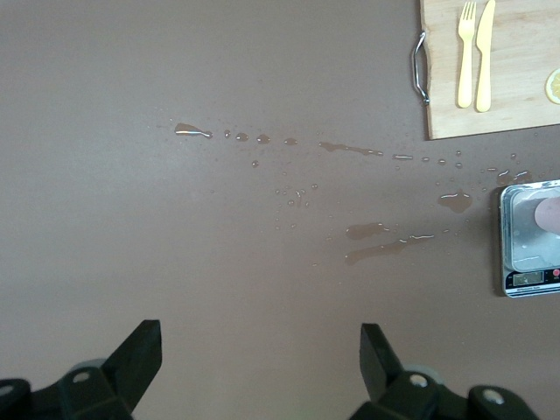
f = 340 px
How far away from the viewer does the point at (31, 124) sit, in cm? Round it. Estimated at 57 centimetres.
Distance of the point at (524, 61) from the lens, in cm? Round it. Its depth is about 55 centimetres.
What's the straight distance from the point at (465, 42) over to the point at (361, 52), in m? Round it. Best guess: 0.17 metres.
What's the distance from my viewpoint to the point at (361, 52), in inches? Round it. 22 inches.
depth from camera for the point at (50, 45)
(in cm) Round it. The point at (50, 45) sits about 55 centimetres away.
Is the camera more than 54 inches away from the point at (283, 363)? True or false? false
